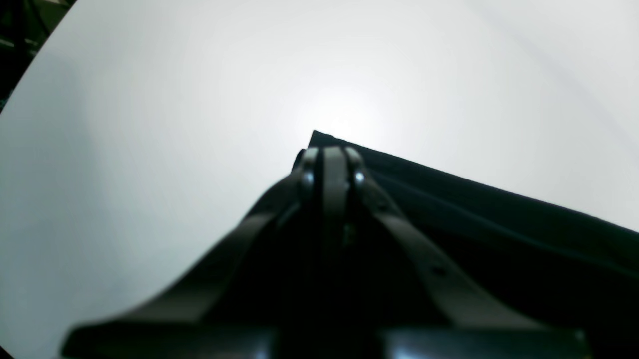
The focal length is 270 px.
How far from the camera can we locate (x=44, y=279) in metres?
0.185

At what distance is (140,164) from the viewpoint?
0.214 meters

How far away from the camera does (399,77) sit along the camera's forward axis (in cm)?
25.1

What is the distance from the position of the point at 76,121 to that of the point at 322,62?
0.711 ft

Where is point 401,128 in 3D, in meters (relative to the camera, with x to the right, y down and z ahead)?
(0.066, -0.046, 0.233)

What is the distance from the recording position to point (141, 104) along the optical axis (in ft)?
0.757

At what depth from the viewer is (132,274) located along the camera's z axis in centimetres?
18.8

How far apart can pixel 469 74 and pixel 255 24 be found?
211mm

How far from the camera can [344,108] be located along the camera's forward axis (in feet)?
0.778

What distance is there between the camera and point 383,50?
0.854ft

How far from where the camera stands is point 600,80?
0.260 meters

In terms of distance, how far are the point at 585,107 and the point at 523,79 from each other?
6.2cm

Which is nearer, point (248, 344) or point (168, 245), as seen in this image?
point (248, 344)

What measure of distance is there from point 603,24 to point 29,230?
0.563 meters

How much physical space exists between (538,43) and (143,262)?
0.405m

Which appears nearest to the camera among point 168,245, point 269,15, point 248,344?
point 248,344

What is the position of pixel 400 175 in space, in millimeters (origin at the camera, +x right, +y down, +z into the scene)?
(59, -6, 214)

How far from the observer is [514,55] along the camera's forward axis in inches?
10.43

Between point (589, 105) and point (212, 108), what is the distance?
345 millimetres

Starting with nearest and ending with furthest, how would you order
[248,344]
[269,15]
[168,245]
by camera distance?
1. [248,344]
2. [168,245]
3. [269,15]

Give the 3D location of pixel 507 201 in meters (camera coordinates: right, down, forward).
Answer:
(0.144, 0.015, 0.213)

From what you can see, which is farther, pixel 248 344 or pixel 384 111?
pixel 384 111

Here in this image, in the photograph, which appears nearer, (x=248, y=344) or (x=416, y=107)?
(x=248, y=344)
